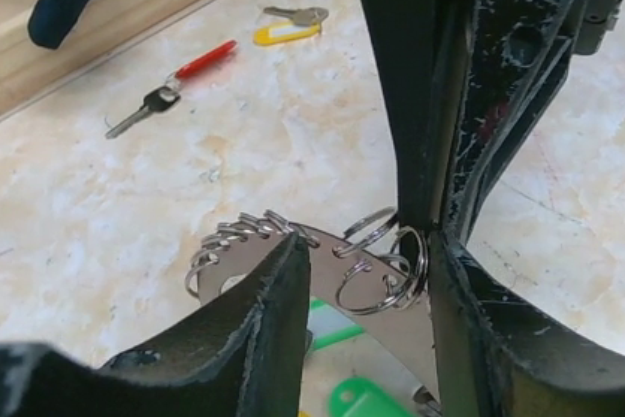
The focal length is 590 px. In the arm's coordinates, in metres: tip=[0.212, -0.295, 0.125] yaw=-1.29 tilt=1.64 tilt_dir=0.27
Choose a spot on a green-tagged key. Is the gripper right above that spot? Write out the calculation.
Green-tagged key: at (367, 414)
Spot straight below the gripper: (383, 286)
Error right in the picture ≈ -0.022 m
Error up in the picture ≈ -0.002 m
Picture right, in the arm's axes = (cos(yaw), sin(yaw)) = (cos(-1.29), sin(-1.29)) = (0.277, -0.961)
Picture up, in the arm's axes = (-sin(yaw), cos(yaw)) = (0.961, 0.277)
Move = error right × picture right + error up × picture up = -0.022 × (0.277, -0.961) + (-0.002) × (0.961, 0.277) = (-0.008, 0.021) m
Goal = tip + move = (0.212, -0.295) + (-0.008, 0.021) = (0.204, -0.274) m
Distance to move = √((-0.008)² + 0.021²) = 0.022 m
Lined up (within 0.02 m)? 0.022 ≥ 0.02, so no
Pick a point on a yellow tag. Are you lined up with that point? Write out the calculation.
Yellow tag: at (277, 33)
Spot straight below the gripper: (383, 286)
Error right in the picture ≈ -0.089 m
Error up in the picture ≈ 0.271 m
Picture right, in the arm's axes = (cos(yaw), sin(yaw)) = (cos(-1.29), sin(-1.29)) = (0.277, -0.961)
Picture up, in the arm's axes = (-sin(yaw), cos(yaw)) = (0.961, 0.277)
Move = error right × picture right + error up × picture up = -0.089 × (0.277, -0.961) + 0.271 × (0.961, 0.277) = (0.236, 0.161) m
Goal = tip + move = (0.212, -0.295) + (0.236, 0.161) = (0.448, -0.134) m
Distance to move = √(0.236² + 0.161²) = 0.286 m
Lined up (within 0.02 m)? 0.286 ≥ 0.02, so no
